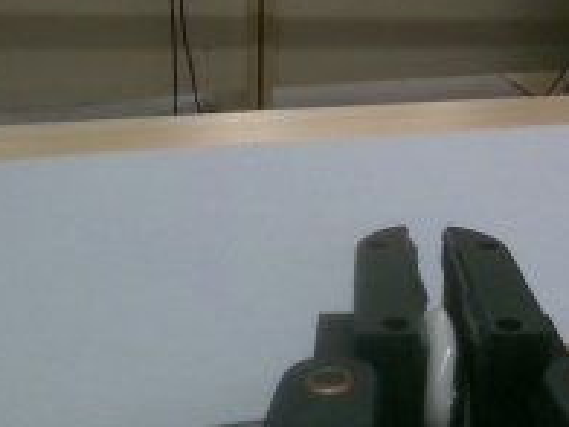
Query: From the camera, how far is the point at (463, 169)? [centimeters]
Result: About 42.6 cm
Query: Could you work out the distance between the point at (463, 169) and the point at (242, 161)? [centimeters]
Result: About 15.0 cm
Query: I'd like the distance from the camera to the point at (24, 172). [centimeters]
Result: About 40.2 cm
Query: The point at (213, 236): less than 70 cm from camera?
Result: Yes
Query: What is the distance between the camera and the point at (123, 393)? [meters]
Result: About 0.262 m
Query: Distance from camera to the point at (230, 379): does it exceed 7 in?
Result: Yes
